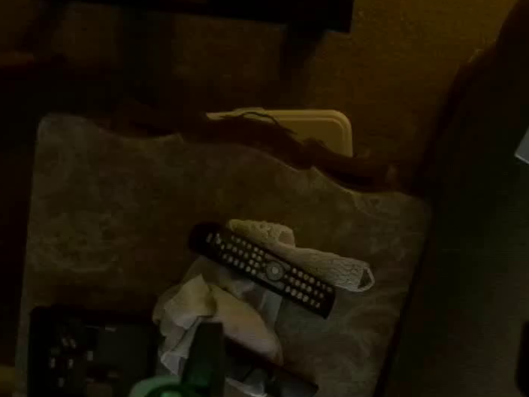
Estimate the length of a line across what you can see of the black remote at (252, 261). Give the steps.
True span ~ 21.9 cm
Edge pixels: (192, 230), (333, 303)
Apparent span = sqrt((333 - 192)**2 + (303 - 230)**2) = 159 px
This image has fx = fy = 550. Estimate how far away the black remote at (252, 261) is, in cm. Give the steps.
Depth = focal length * true span / apparent span = 550 * 21.9 / 159 = 75.8 cm
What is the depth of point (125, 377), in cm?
81.0
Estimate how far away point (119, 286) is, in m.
0.776
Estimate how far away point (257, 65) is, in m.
1.212
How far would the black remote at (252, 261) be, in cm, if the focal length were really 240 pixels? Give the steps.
Depth = focal length * true span / apparent span = 240 * 21.9 / 159 = 33.1 cm
